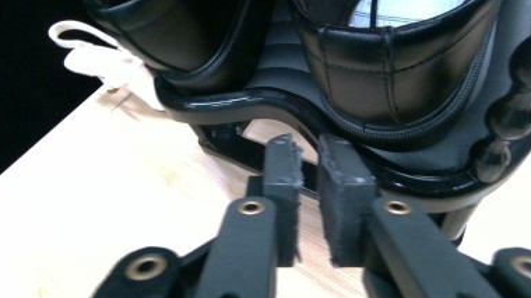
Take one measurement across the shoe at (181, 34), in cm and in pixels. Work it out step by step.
Real size ≈ 10.0 cm
Opposite edges: (112, 34), (264, 34)
Size in pixels = 264 - 112 = 152 px
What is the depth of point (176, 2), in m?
0.17
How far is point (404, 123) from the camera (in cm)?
14.3
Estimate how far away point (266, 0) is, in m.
0.22
